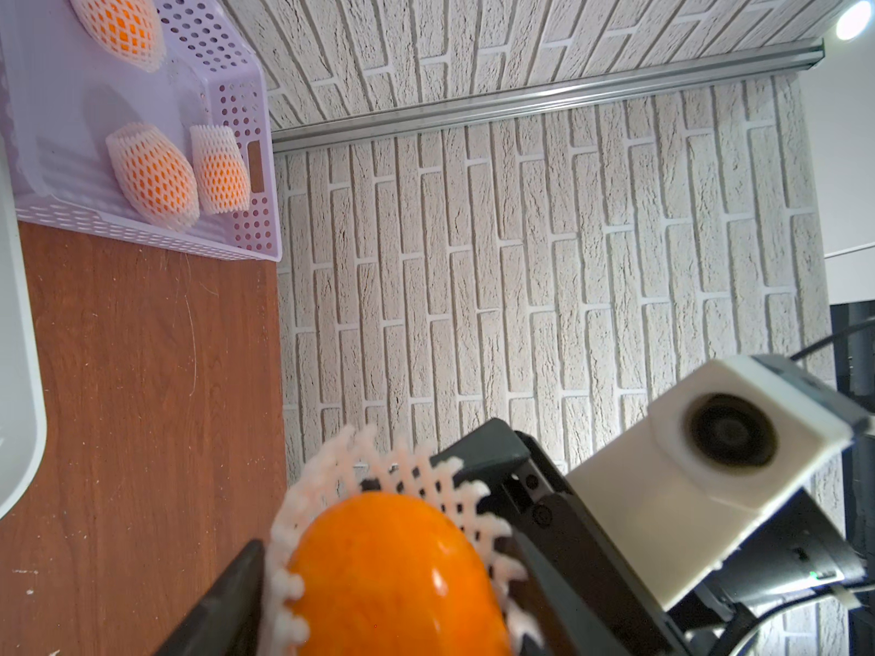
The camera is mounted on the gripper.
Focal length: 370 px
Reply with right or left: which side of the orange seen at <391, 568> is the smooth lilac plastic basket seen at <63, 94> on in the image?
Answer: left
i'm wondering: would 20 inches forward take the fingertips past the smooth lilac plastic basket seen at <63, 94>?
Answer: yes
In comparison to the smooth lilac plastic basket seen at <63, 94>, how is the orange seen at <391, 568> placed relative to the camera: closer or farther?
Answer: closer
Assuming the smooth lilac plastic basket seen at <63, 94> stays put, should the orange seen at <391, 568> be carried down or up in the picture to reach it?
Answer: up
